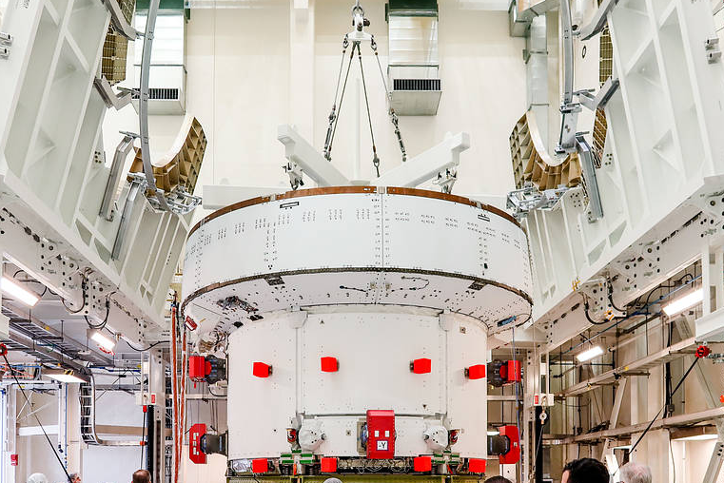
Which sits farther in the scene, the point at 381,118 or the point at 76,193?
the point at 381,118

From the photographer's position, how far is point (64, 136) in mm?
10105

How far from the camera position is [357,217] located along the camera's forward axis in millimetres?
9465

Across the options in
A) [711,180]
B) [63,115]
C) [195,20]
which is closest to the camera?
[711,180]

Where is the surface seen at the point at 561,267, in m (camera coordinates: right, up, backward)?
(2.79, -0.37, -13.24)

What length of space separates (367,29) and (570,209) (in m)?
7.92

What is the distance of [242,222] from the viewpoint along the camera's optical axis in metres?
9.89

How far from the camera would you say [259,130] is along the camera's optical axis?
18547 millimetres

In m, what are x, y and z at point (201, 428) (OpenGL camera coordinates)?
(-1.93, -2.24, -11.30)

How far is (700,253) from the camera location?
364 inches

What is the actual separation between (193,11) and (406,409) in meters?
11.7

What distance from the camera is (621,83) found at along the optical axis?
1003 centimetres

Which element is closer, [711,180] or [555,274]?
[711,180]

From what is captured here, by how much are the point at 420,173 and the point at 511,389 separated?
451 inches

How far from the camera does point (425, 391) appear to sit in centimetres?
1012

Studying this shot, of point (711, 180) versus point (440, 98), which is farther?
point (440, 98)

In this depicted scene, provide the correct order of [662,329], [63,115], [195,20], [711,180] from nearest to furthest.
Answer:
[711,180] → [63,115] → [662,329] → [195,20]

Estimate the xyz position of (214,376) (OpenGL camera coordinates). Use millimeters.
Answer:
(-1971, -1812, -12616)

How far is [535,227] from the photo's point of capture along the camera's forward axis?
539 inches

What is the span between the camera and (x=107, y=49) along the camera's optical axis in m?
11.4

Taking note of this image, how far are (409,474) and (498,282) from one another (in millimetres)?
2223

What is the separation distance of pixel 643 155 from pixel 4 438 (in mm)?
22020

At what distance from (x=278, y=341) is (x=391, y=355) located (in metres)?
1.26
